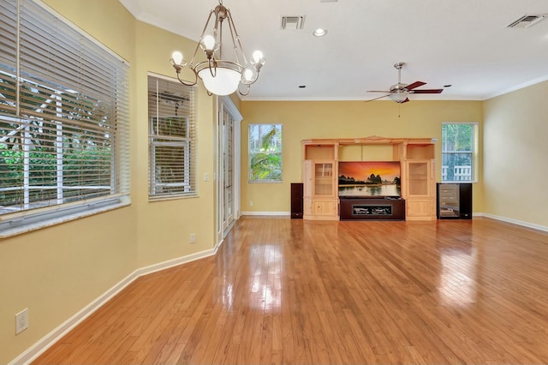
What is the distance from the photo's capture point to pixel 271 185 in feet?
23.2

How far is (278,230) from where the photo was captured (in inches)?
214

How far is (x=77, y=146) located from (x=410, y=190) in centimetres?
684

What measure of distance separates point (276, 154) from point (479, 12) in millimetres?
4804

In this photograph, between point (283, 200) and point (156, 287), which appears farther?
point (283, 200)

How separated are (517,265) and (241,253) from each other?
3.77 meters

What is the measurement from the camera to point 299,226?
5.84 meters

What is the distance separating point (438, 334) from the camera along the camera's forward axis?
1963mm

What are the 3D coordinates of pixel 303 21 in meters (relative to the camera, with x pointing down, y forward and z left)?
(-2.07, 3.34, -0.38)

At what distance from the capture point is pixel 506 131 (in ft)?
20.5

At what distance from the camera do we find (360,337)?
1.94 m

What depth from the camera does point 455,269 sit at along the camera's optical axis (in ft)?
10.8

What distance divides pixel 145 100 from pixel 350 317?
10.4 ft

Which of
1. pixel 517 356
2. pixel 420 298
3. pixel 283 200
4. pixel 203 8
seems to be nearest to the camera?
pixel 517 356

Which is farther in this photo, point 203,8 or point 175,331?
point 203,8

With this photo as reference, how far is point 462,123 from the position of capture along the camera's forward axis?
276 inches

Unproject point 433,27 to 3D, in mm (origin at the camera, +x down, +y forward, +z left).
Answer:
(-2103, 3521, -2173)

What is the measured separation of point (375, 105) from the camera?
699 centimetres

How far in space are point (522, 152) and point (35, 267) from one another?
8404 mm

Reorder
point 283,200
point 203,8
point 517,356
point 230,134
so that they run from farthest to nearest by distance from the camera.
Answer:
1. point 283,200
2. point 230,134
3. point 203,8
4. point 517,356

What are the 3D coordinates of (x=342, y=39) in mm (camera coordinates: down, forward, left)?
(-2112, 3834, -1009)

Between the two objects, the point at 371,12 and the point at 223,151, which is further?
the point at 223,151

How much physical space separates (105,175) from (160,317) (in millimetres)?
1480
